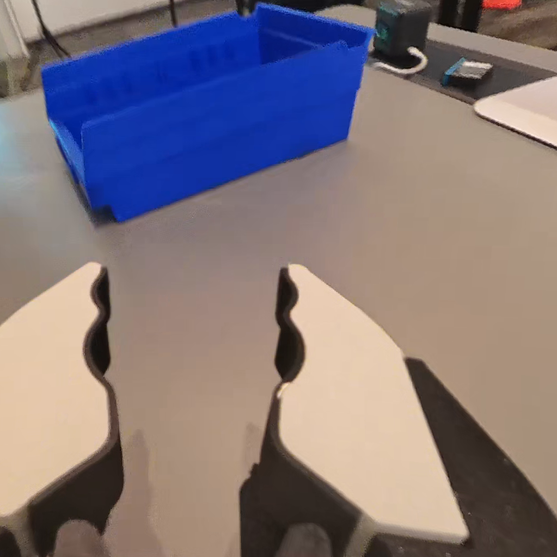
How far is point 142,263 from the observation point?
0.36m

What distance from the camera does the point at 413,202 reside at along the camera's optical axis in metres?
0.41

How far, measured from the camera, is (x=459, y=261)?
34.7 centimetres

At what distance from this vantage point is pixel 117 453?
68 millimetres

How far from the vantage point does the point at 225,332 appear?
29.8cm

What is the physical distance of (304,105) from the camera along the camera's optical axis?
17.14 inches

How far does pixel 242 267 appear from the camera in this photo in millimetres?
349

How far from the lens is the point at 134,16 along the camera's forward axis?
182.73 inches

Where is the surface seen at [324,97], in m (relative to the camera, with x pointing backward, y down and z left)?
(-0.444, -0.170, -0.036)

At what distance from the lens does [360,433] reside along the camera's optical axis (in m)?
0.08
